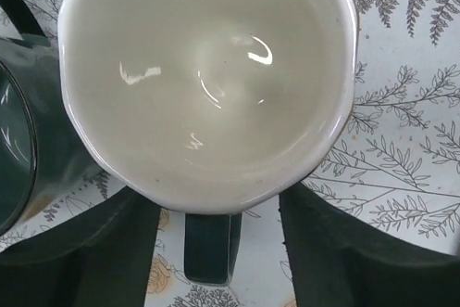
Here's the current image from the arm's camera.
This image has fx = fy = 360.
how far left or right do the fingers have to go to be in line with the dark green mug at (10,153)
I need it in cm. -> Left by 13.0 cm
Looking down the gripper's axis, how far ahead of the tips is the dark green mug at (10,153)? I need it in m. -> 0.053 m
